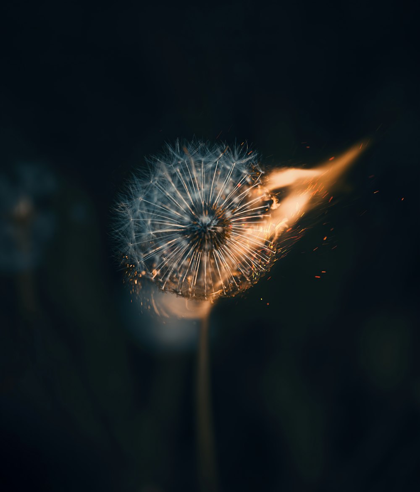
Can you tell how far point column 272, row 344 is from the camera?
Around 105 mm.
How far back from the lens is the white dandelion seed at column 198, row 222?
Around 89 mm.
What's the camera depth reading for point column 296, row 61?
Around 102 mm.
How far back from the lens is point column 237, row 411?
Around 105 mm.
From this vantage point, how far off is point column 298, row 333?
Around 105 mm.
